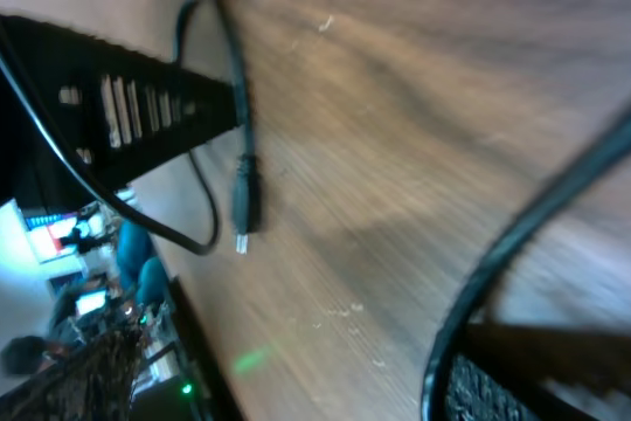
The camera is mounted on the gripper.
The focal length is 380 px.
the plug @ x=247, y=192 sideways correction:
1.9 centimeters to the left.
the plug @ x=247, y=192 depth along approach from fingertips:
8.6 centimeters.
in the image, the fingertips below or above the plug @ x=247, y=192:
Below.
